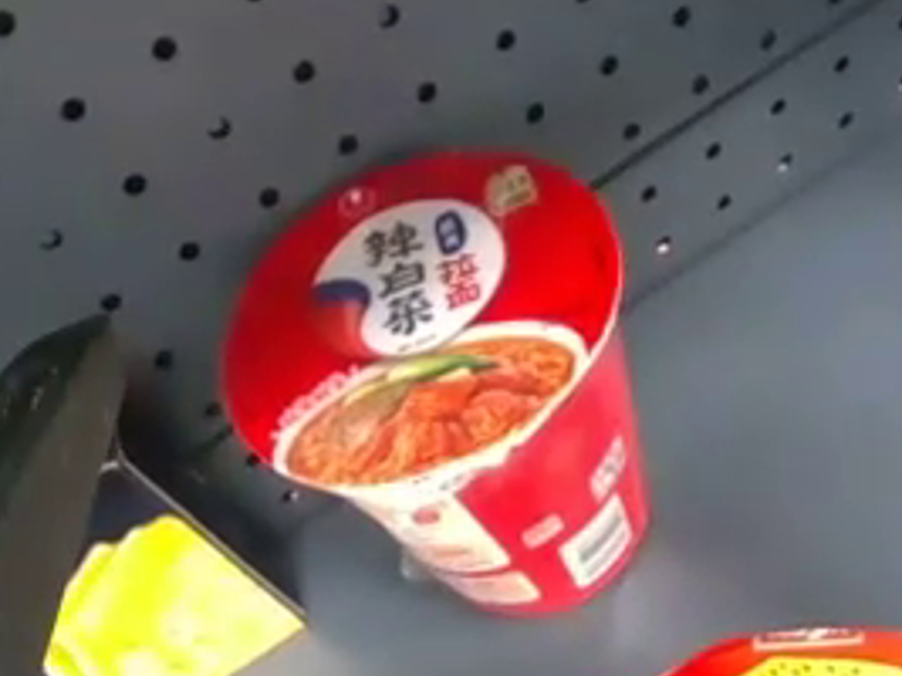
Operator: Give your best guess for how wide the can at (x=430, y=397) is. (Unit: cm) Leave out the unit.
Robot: 9.2
